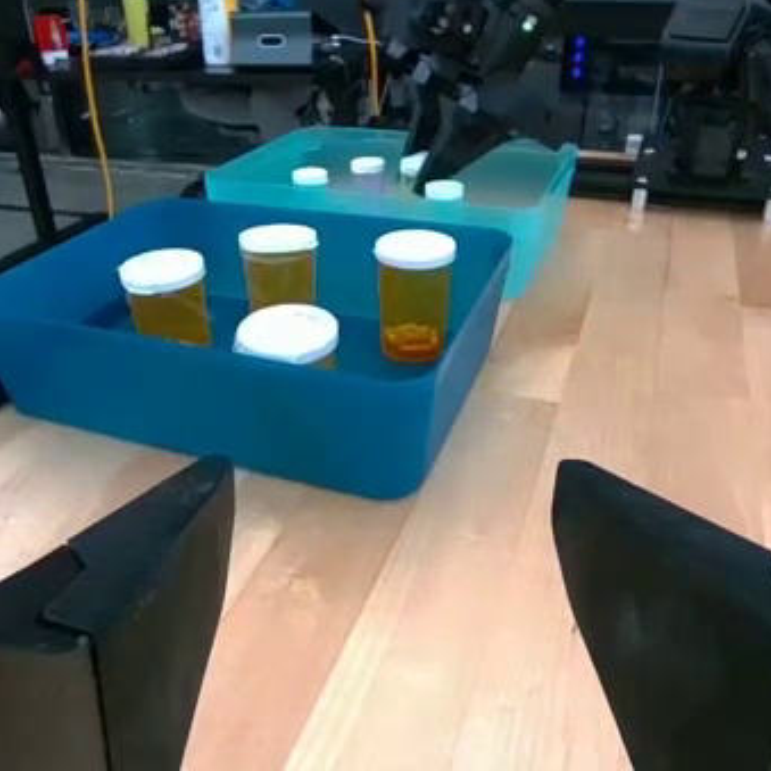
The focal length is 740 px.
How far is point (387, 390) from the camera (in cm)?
29.0
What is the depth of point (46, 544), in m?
0.313
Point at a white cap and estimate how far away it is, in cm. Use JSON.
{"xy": [287, 330], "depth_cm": 32.6}
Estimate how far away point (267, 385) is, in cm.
31.2
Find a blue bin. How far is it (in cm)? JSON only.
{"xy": [337, 428], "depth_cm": 31.1}
